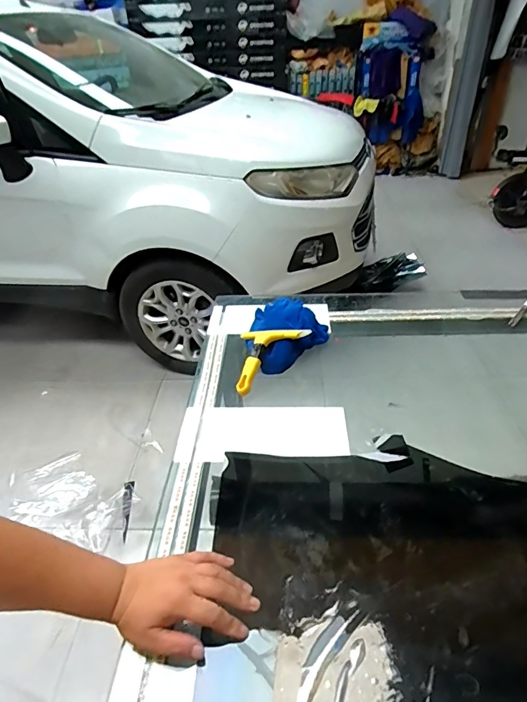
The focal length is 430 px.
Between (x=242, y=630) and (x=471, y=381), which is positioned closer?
(x=242, y=630)

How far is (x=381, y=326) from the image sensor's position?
87.9cm

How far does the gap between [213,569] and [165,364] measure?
176.3 cm

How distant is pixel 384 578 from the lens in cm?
84.7

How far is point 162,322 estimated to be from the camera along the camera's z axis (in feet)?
6.429

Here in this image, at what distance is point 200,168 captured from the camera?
5.485 feet

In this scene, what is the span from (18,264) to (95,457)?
98.4 centimetres

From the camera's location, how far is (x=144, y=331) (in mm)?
2007

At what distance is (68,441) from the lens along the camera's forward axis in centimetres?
195.2

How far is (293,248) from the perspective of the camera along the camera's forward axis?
1724 millimetres

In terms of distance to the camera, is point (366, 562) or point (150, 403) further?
point (150, 403)

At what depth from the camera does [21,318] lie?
2.339m

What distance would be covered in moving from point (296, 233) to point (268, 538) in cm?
118.8

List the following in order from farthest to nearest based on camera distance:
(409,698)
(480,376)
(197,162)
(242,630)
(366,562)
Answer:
(480,376) → (197,162) → (366,562) → (242,630) → (409,698)

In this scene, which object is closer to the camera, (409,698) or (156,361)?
(409,698)

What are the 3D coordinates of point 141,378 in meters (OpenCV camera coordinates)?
(-0.589, 0.135, 2.085)

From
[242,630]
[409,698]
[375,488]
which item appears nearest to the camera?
[409,698]

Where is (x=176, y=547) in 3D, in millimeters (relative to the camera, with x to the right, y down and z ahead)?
(-106, 239, 522)

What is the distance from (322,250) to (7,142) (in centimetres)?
130.3

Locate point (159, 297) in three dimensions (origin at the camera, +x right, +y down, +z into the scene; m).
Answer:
(-0.457, -0.235, 1.883)

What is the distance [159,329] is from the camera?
1.994 meters

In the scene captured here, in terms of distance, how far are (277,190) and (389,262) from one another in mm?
1107

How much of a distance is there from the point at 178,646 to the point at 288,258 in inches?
58.35
